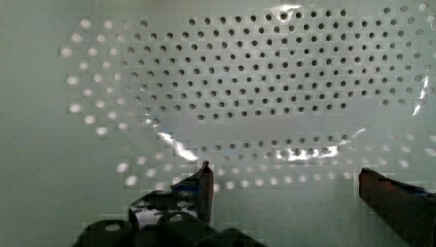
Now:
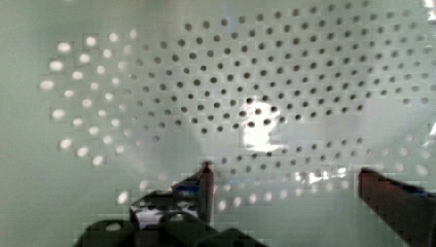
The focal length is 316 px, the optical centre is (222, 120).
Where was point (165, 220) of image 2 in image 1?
on the gripper
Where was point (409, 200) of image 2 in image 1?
on the gripper
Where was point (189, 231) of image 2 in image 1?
on the gripper
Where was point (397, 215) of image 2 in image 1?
on the gripper
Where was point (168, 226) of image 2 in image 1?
on the gripper
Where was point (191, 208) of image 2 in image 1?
on the gripper
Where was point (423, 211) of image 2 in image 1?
on the gripper
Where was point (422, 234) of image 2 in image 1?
on the gripper
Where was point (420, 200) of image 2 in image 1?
on the gripper
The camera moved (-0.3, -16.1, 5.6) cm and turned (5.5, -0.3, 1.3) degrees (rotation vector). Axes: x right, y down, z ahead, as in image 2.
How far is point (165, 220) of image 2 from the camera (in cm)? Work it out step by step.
In image 1: it moves with the camera, so can't triangulate
Estimated depth ≈ 10.3 cm
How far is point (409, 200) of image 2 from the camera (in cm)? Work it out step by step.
In image 1: it moves with the camera, so can't triangulate
Estimated depth ≈ 12.9 cm
